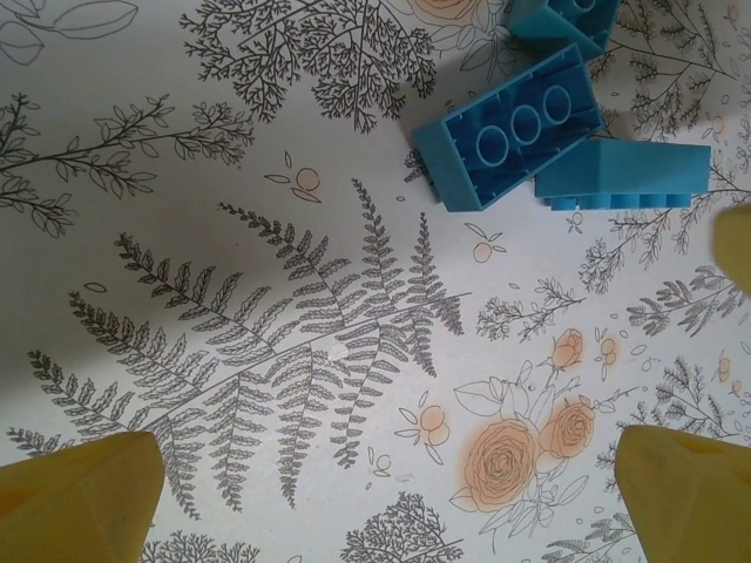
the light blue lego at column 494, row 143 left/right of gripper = right
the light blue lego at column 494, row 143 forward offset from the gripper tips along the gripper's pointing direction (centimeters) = 8.8
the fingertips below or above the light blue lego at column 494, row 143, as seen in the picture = below
